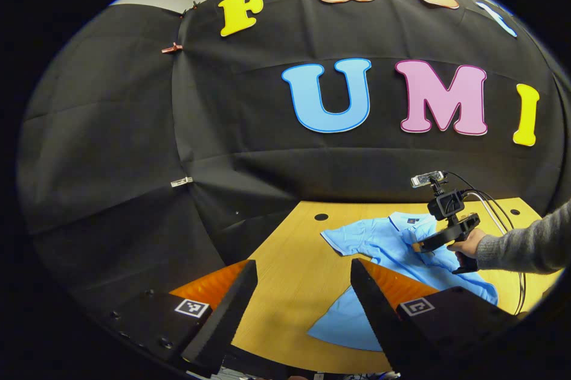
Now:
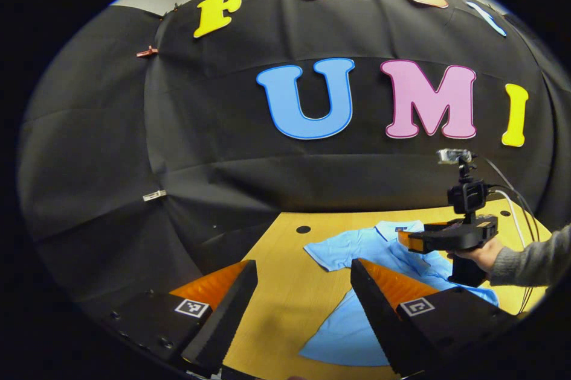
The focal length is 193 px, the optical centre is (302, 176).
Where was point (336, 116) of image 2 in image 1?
[355, 111]
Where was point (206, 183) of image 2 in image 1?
[231, 171]
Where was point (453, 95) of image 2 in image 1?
[464, 94]
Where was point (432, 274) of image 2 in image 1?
[437, 264]
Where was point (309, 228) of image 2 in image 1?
[326, 216]
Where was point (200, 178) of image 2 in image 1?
[225, 167]
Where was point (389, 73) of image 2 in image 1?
[403, 72]
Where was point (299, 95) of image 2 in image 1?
[321, 91]
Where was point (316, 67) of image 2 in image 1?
[337, 66]
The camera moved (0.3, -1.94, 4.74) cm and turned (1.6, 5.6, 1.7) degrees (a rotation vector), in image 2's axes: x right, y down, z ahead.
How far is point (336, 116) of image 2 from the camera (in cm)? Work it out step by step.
Same point in image 1: (355, 111)
Lens distortion: too large to triangulate
Depth by eye: about 55.8 cm
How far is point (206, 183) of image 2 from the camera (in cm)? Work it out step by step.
Same point in image 1: (231, 171)
Lens distortion: too large to triangulate
Depth by eye: about 69.4 cm
